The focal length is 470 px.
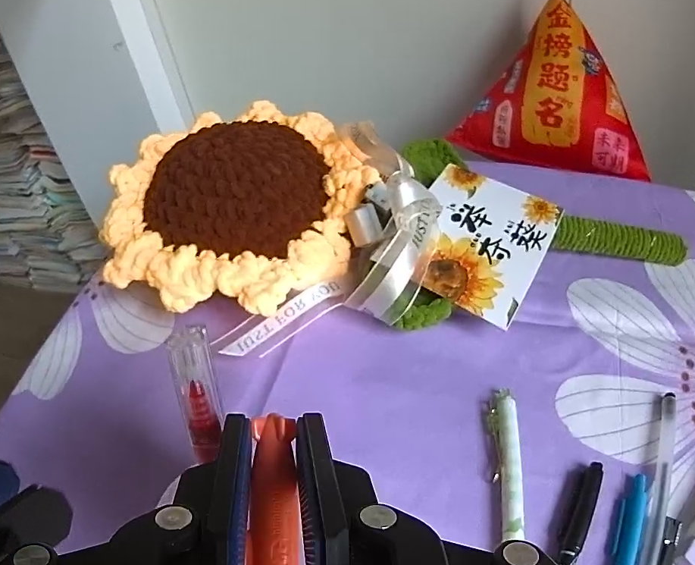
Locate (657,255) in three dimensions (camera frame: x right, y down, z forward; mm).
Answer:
(225, -22, 282)

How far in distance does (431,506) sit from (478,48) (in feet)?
1.645

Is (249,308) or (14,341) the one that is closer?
(249,308)

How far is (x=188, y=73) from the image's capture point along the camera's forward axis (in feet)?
1.956

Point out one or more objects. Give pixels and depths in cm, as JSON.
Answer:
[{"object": "red pouch", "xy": [557, 92], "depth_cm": 39.3}, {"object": "orange marker", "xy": [274, 540], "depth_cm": 10.3}, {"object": "crocheted sunflower", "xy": [235, 210], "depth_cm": 27.6}, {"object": "counter", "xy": [618, 259], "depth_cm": 29.7}]

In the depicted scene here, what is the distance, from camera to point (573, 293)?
0.278 metres

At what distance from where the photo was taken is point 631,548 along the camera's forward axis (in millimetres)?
161

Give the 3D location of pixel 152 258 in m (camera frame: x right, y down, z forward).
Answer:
(-0.120, -0.016, 0.272)

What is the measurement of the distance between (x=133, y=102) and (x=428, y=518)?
61.9cm

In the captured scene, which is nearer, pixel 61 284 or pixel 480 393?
pixel 480 393

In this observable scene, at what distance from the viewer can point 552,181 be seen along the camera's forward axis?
360 millimetres

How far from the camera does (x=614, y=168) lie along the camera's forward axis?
379 millimetres

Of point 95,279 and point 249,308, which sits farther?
point 95,279

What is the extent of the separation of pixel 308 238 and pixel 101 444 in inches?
7.03

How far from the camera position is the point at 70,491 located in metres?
0.211

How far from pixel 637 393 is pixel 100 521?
0.306 m

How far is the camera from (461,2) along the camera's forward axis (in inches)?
18.22

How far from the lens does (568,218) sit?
0.960 feet
